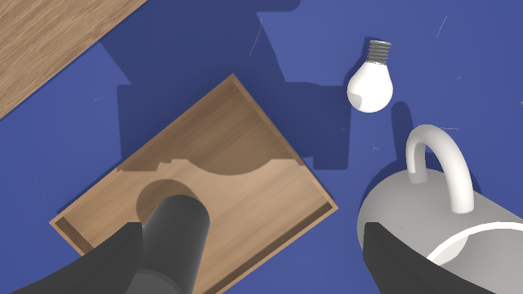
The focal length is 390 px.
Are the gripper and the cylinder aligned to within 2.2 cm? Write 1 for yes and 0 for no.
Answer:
0
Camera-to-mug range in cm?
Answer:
17.3 cm
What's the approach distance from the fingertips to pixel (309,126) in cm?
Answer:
9.9 cm
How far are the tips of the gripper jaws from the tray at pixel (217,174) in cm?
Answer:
9.9 cm
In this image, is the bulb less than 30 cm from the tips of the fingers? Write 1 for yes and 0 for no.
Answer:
1
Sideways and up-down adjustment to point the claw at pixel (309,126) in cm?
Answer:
right by 3.3 cm; up by 2.7 cm
